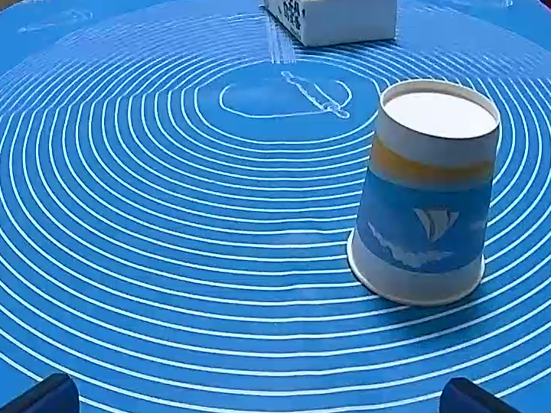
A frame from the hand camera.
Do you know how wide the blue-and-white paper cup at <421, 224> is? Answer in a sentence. That'd be about 55 millimeters.
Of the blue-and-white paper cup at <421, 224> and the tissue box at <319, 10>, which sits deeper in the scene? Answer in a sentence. The tissue box is further.
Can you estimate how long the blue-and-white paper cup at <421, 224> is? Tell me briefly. 103 millimeters, roughly.
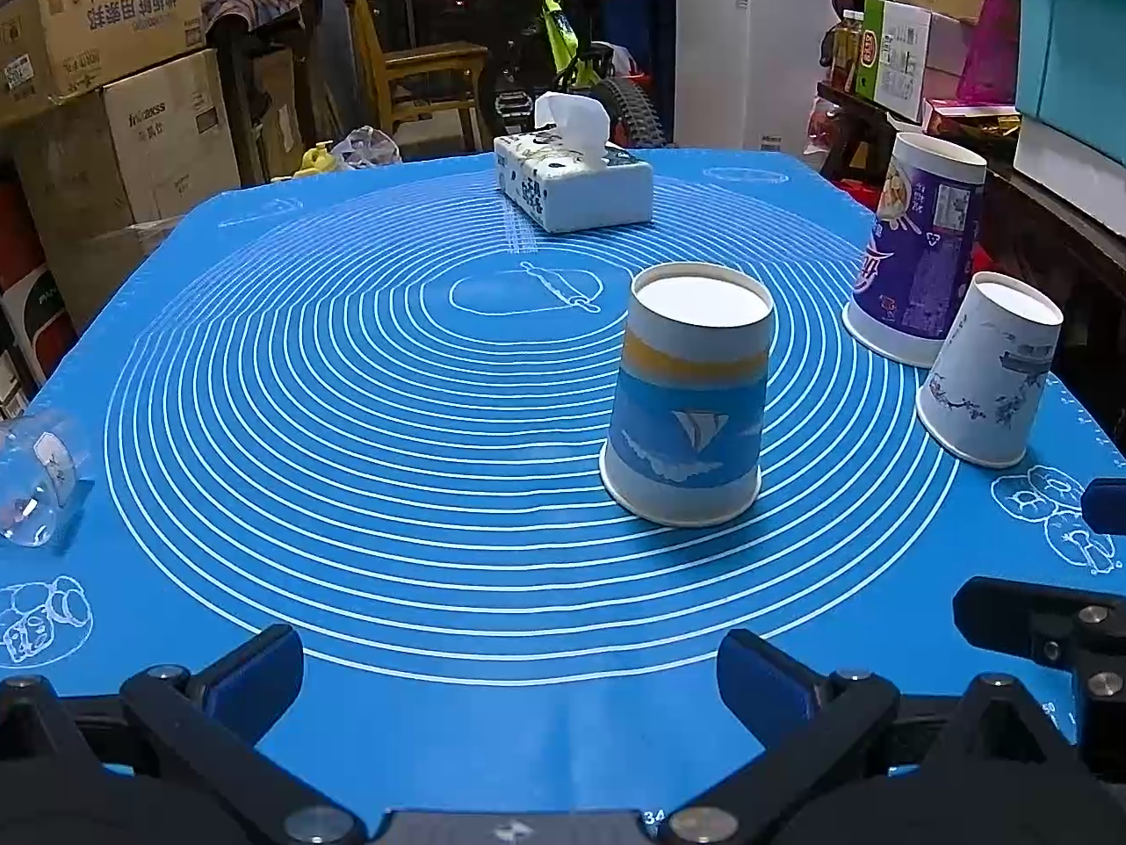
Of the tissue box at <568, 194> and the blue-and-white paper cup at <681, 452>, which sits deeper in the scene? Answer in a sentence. The tissue box is further.
